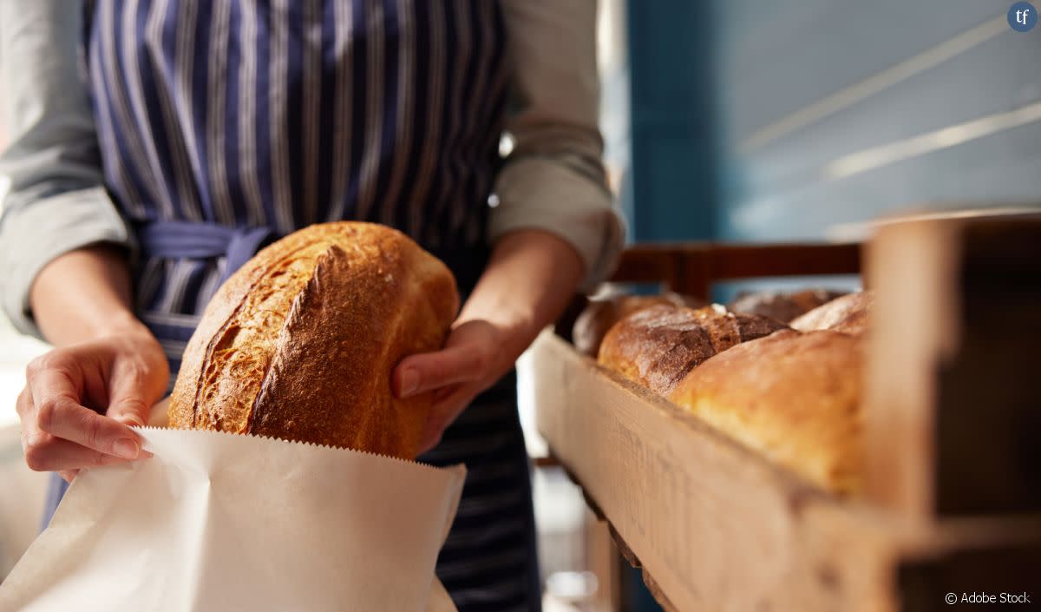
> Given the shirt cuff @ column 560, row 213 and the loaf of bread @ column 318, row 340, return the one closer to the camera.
the loaf of bread
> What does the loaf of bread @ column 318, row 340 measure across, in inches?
approx. 6.7 inches
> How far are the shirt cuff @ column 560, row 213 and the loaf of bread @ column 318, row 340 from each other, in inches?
approx. 11.0 inches
